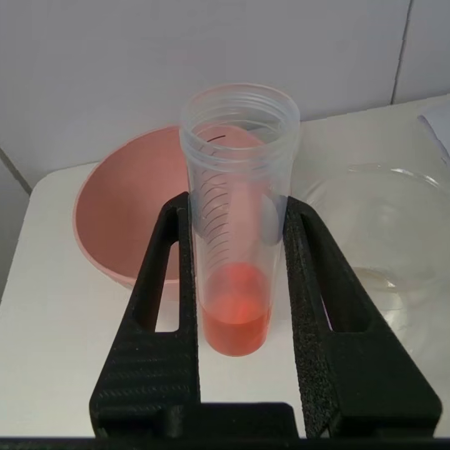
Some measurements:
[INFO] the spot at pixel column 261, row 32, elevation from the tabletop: 10.4 centimetres
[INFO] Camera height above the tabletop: 28.5 centimetres
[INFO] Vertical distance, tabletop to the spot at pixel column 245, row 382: 0.0 centimetres
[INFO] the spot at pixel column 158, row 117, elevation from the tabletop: 4.4 centimetres
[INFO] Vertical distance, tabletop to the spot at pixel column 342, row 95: 2.0 centimetres
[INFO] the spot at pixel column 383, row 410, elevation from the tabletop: 21.2 centimetres
